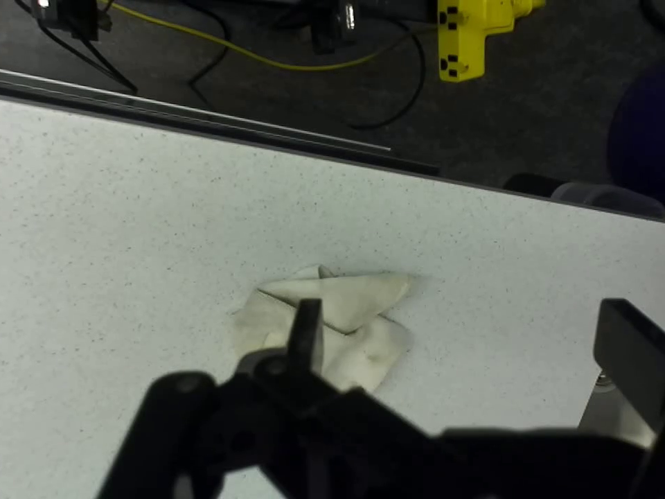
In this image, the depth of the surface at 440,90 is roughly 52.2 inches.
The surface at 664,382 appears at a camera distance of 4.8 inches.
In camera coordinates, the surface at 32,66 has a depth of 43.6 inches.
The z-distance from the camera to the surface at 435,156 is 54.9 inches.
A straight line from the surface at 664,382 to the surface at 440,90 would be 51.3 inches long.
